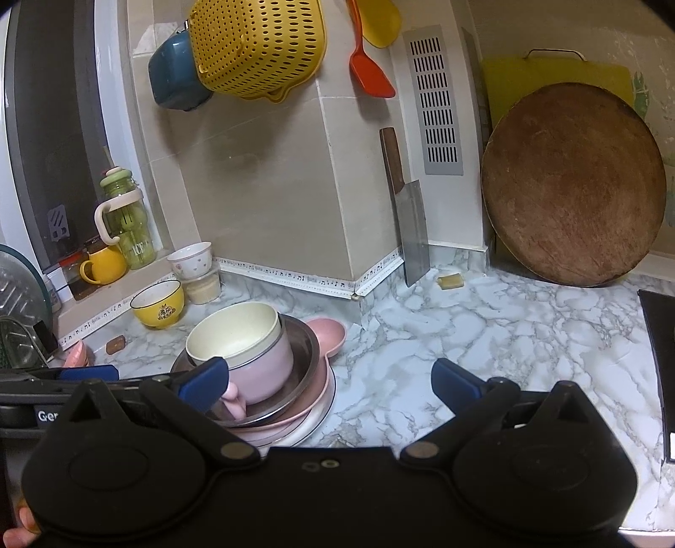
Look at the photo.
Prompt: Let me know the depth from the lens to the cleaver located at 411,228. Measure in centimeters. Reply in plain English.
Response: 58.0cm from the camera.

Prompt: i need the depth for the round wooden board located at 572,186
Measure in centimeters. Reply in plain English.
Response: The depth is 39.7cm.

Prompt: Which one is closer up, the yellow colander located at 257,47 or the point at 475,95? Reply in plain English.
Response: The yellow colander located at 257,47 sits closer.

